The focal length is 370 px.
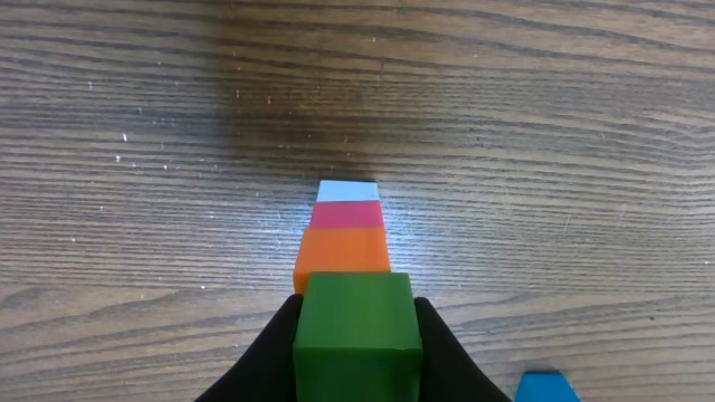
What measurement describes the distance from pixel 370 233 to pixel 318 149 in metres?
0.061

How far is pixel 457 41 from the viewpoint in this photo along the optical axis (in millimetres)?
146

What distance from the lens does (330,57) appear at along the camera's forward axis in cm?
14.8

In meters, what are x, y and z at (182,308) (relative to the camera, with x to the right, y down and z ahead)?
(-0.092, 0.055, 0.193)

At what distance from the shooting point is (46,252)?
0.178 m

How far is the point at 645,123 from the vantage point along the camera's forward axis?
16.1 cm

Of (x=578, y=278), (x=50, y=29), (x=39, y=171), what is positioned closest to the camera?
(x=50, y=29)

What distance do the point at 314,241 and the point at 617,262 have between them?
0.167 m

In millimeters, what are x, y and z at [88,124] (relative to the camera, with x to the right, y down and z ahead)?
(-114, -35, 156)

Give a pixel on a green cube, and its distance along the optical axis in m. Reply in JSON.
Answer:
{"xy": [358, 324], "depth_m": 0.080}

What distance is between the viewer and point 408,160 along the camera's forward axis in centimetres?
16.5

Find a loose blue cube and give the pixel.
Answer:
(544, 388)

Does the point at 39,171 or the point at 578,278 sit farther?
the point at 578,278

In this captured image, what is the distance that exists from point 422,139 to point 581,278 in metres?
0.116

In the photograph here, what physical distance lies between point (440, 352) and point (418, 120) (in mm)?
108

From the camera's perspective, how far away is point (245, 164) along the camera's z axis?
0.537ft

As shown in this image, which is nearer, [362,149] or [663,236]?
[362,149]

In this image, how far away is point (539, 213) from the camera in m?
0.176

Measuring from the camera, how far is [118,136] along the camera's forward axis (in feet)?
0.518
